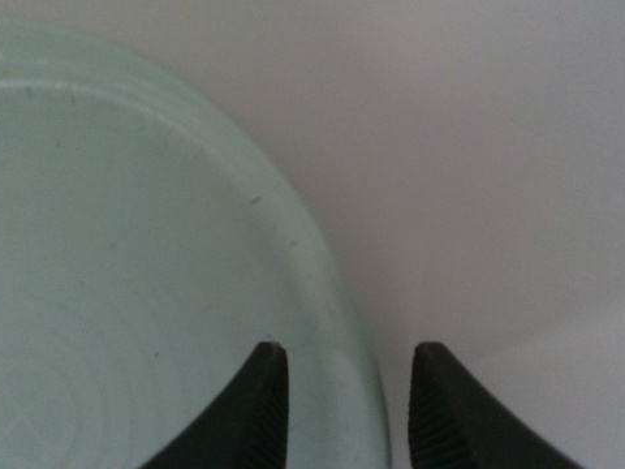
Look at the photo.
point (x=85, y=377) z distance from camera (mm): 146
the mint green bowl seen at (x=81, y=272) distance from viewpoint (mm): 145
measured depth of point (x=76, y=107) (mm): 144
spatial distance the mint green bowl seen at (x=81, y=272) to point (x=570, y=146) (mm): 117
